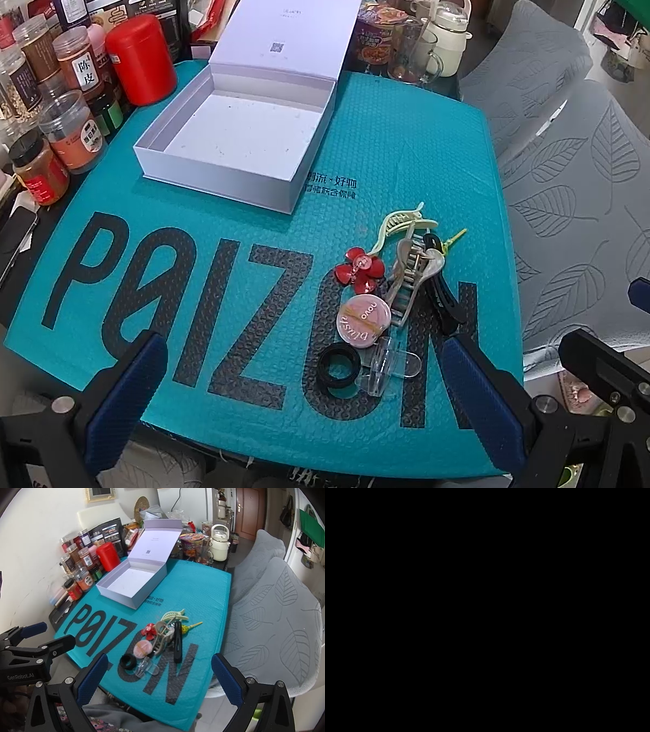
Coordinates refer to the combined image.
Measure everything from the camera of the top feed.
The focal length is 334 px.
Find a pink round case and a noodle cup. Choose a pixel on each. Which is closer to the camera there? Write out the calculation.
Pink round case: at (363, 320), depth: about 31.7 cm
Noodle cup: at (376, 31), depth: about 54.7 cm
Comparison: 31.7 < 54.7
Closer: pink round case
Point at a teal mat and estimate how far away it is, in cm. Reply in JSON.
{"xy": [205, 249], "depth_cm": 37.5}
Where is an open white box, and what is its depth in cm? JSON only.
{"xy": [237, 140], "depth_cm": 46.8}
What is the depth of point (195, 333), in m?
0.32
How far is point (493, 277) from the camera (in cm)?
35.9
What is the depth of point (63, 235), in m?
0.38
